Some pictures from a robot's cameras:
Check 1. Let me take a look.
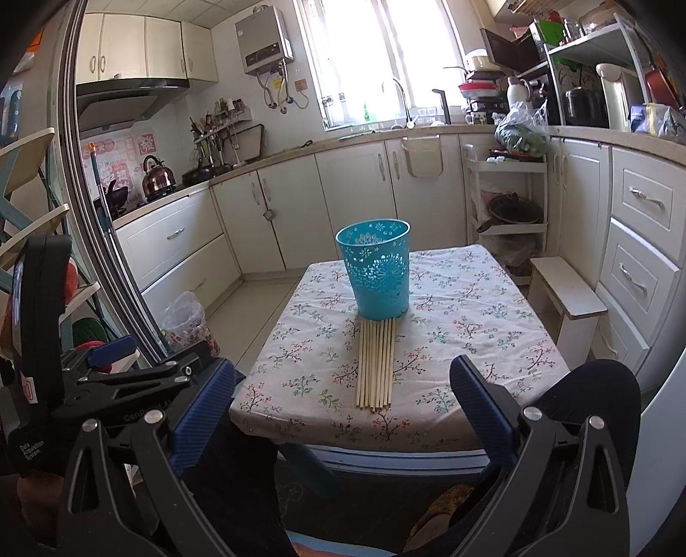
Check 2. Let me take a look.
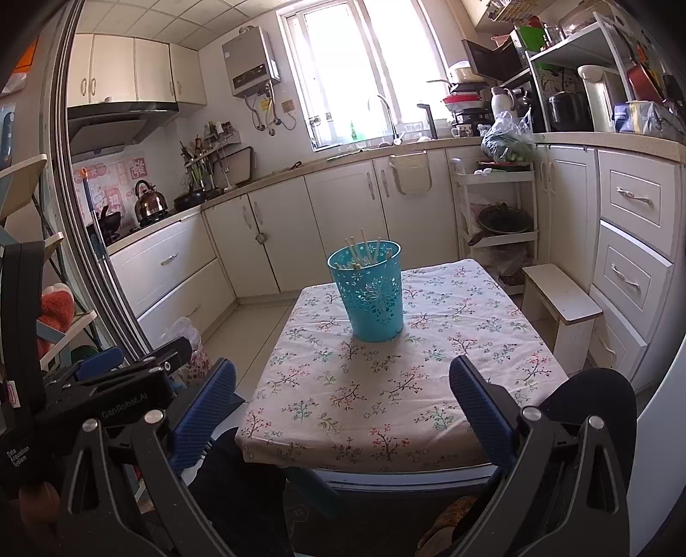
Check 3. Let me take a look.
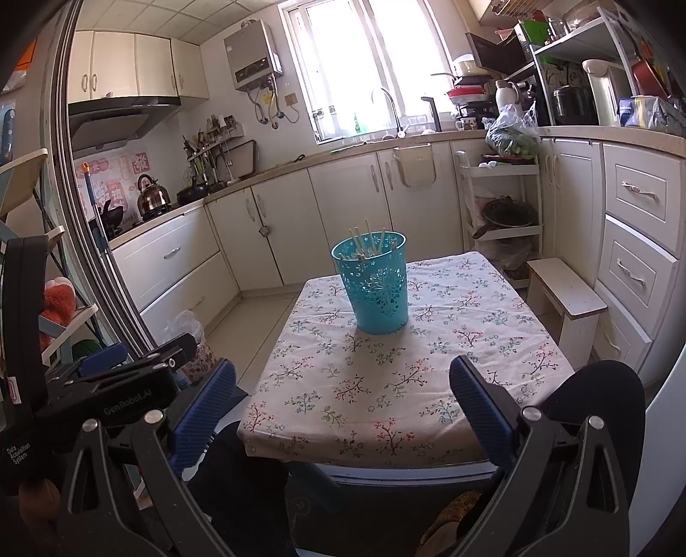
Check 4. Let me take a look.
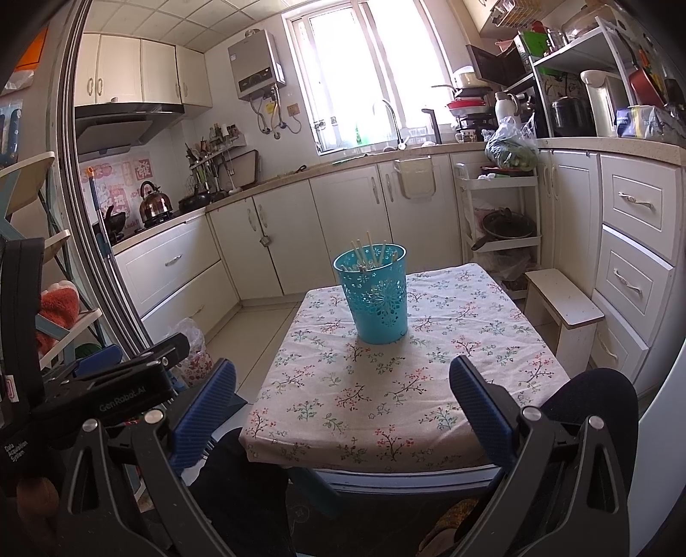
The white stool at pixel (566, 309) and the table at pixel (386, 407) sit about 27.6 inches from each other.
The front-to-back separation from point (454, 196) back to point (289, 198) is 7.5 inches.
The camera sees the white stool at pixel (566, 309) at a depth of 23.9 inches.
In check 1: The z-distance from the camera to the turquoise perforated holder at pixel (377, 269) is 16.4 inches.
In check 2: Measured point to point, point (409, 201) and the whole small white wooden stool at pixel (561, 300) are 33.6 inches apart.
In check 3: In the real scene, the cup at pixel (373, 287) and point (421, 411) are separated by 8.1 inches, point to point.
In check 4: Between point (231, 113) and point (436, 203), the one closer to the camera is point (436, 203).
